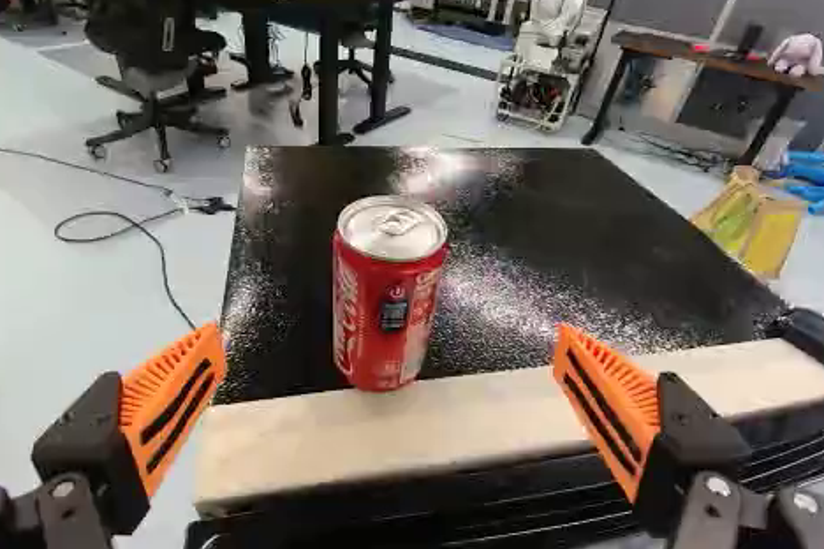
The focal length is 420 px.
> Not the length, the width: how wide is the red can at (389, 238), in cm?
5.3cm
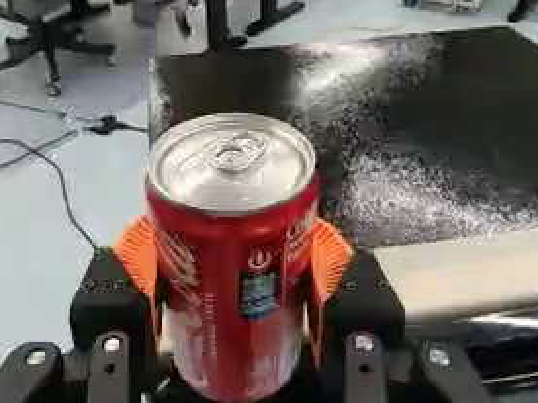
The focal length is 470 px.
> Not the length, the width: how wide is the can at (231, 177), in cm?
4.9cm
